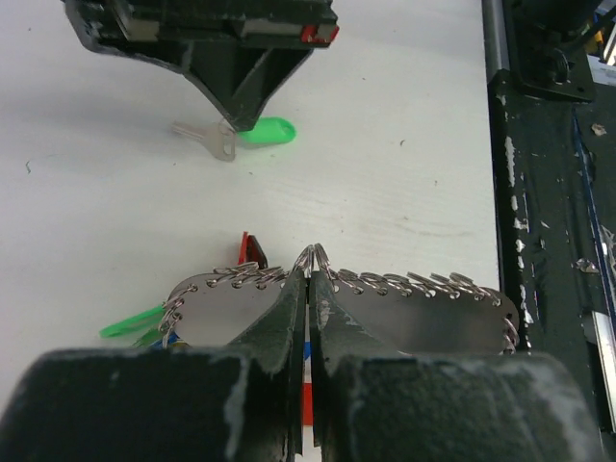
Prompt: Sideways distance, fingertips to the green tag located at [272, 130]? Tell me briefly.
Response: From here, 1.0 inches left.

Prompt: How far forward along the gripper's axis does the green tag located at [272, 130] sit relative to the gripper's fingertips? Tell me briefly.
Response: About 5.4 inches along the axis.

